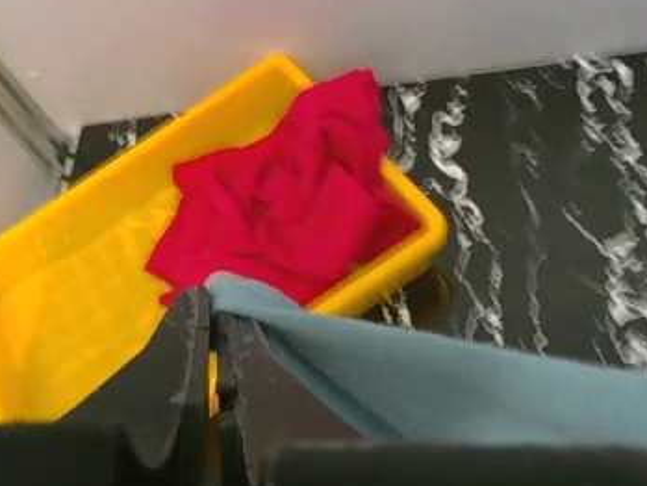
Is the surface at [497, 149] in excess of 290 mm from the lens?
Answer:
yes
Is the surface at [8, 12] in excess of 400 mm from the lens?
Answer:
yes
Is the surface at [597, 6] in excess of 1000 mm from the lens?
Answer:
no
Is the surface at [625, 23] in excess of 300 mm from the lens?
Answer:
yes
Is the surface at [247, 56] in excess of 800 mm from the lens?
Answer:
no
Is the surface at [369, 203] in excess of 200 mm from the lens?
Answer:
yes
